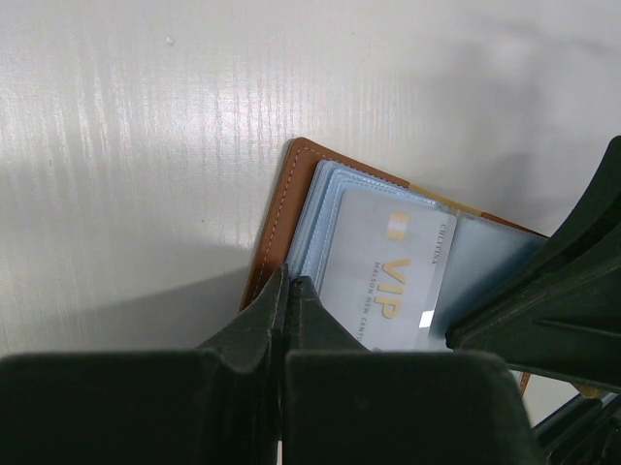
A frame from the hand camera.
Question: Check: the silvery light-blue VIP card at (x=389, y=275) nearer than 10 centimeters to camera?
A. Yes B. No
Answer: B. No

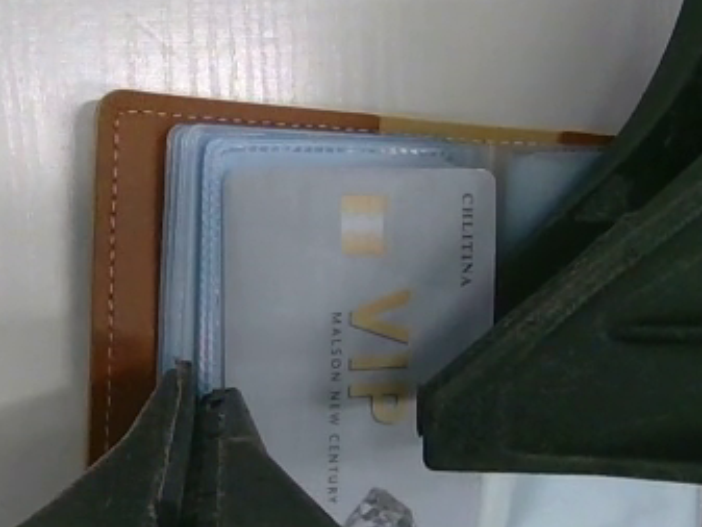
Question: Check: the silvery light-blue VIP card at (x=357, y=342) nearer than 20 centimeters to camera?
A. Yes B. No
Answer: A. Yes

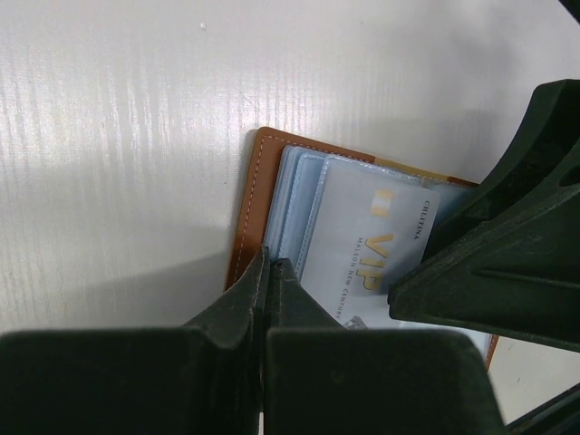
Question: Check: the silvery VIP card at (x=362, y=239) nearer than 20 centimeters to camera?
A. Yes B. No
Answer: A. Yes

